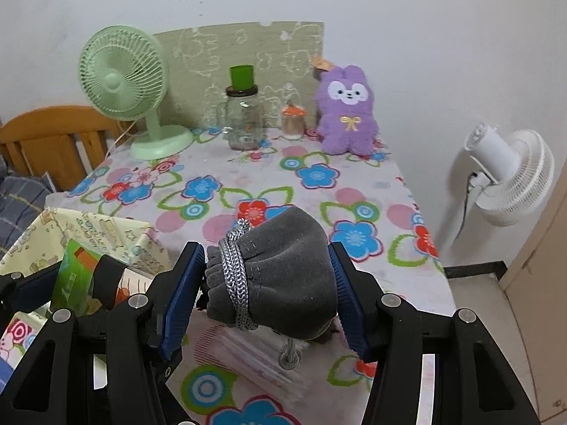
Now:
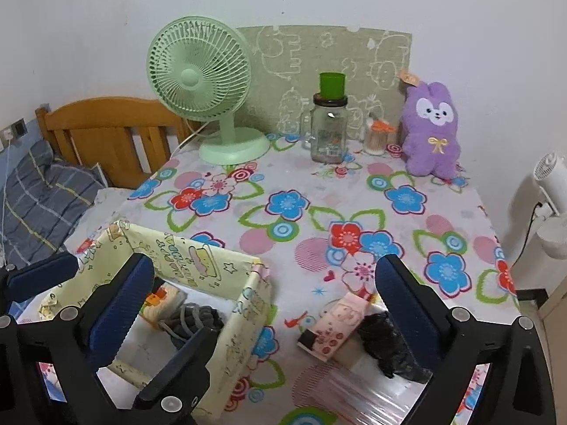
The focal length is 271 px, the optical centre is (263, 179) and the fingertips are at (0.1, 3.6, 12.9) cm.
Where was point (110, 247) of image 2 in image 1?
[44, 230]
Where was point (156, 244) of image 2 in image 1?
[77, 222]
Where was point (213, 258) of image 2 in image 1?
[118, 228]
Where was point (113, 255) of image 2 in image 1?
[46, 238]
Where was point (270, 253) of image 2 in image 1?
[181, 230]
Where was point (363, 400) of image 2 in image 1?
[259, 359]
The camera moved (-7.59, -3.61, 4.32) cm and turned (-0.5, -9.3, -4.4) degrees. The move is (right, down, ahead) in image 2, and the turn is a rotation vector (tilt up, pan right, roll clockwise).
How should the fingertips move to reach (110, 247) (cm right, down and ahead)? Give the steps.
Same point in image 1: (44, 230)
Lens distortion: large, but it has little effect on this depth
Corrected for the turn = (44, 230) rotated by (0.5, 9.3, 4.4) degrees = (106, 209)
Shift in y = 209 - 247 = -38 px
Pixels from centre = 209 - 179 = 30 px
Depth = (focal length · move down - pixels from centre · move ahead) / shift = (271 · (-3.61) - 30 · 4.32) / (-38) = (-978.31 - 129.6) / (-38) = -1107.91 / (-38) = 29.2 cm
Right of the camera ≈ -19.1 cm
Down from the camera ≈ 8.5 cm
From the fingertips = (right, down, depth) - fingertips = (-19.1, 8.5, 29.2) - (0.1, 3.6, 12.9) = (-19.2, 4.9, 16.3) cm
Between the fingers? no
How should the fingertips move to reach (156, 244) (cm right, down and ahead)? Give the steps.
Same point in image 1: (77, 222)
Lens distortion: large, but it has little effect on this depth
Corrected for the turn = (77, 222) rotated by (0.5, 9.3, 4.4) degrees = (133, 204)
Shift in y = 204 - 244 = -40 px
Pixels from centre = 204 - 179 = 25 px
Depth = (focal length · move down - pixels from centre · move ahead) / shift = (271 · (-3.61) - 25 · 4.32) / (-40) = (-978.31 - 108) / (-40) = -1086.31 / (-40) = 27.2 cm
Right of the camera ≈ -11.6 cm
Down from the camera ≈ 7.1 cm
From the fingertips = (right, down, depth) - fingertips = (-11.6, 7.1, 27.2) - (0.1, 3.6, 12.9) = (-11.7, 3.5, 14.3) cm
Between the fingers? no
